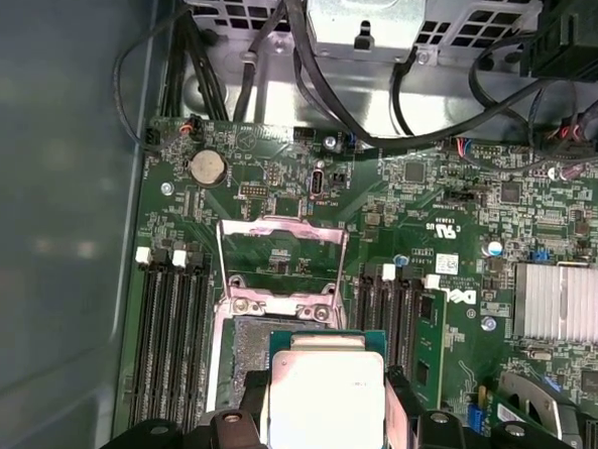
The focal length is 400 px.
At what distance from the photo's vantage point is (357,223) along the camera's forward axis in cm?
23.6

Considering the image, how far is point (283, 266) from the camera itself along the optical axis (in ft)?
0.770

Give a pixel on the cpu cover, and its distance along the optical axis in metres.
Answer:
[285,225], 0.235 metres

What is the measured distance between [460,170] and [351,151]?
66 mm

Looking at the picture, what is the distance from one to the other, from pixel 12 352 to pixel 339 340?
12.1 cm

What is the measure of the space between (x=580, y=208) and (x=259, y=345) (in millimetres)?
206

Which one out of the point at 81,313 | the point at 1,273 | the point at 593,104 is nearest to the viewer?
the point at 1,273

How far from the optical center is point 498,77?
257mm

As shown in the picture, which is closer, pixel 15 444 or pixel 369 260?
pixel 15 444

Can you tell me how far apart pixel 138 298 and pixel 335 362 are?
0.448ft

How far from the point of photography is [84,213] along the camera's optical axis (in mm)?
186

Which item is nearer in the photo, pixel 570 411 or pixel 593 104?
pixel 570 411

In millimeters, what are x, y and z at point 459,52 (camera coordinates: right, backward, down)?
(103, -255, -111)

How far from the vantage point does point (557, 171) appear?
0.237m

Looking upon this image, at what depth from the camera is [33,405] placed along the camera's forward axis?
0.535 feet

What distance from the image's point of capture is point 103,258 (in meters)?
0.208

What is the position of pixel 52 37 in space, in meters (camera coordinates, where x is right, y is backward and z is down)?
(-0.094, -0.152, -0.071)

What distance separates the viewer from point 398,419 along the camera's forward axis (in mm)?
125
